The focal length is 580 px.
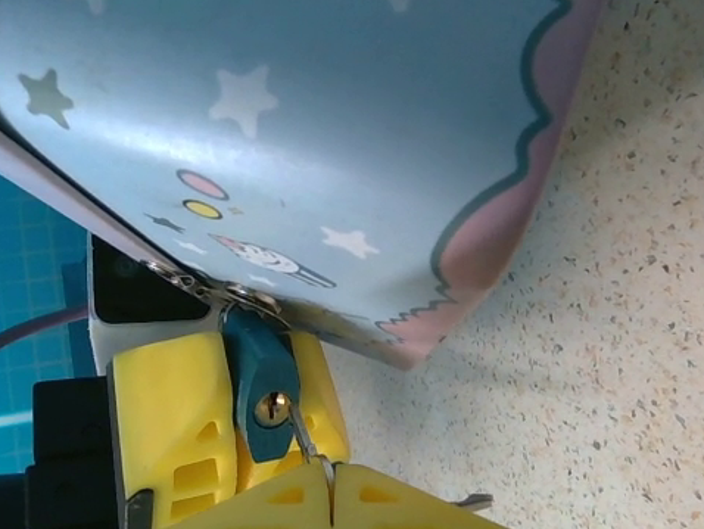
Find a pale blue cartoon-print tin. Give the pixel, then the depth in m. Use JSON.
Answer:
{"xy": [293, 99], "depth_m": 0.061}

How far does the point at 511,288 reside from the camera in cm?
24.8

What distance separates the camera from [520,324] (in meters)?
0.245

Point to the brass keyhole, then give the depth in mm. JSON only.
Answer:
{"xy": [273, 407], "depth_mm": 118}

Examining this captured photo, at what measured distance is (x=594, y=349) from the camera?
0.202 m

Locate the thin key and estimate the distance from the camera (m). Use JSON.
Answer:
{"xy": [307, 442], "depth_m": 0.128}

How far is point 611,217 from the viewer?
7.36 inches

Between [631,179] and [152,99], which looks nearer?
[152,99]

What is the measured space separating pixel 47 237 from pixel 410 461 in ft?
2.003

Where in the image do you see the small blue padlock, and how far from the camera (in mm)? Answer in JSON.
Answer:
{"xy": [258, 364], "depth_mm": 113}

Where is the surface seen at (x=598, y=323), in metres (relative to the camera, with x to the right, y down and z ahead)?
(0.083, 0.020, 0.198)

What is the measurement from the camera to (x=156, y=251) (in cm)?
11.2

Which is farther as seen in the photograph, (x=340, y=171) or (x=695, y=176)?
(x=695, y=176)

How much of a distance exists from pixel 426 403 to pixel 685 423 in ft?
0.649

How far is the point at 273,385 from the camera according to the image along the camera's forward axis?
11.6 cm

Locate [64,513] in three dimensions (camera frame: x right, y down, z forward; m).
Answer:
(-0.084, 0.073, 0.161)

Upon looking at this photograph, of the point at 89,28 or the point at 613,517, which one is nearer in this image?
the point at 89,28

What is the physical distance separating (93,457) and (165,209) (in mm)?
121

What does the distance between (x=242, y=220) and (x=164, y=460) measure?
0.220 feet

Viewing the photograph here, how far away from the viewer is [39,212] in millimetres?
766

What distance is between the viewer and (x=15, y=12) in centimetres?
6.3
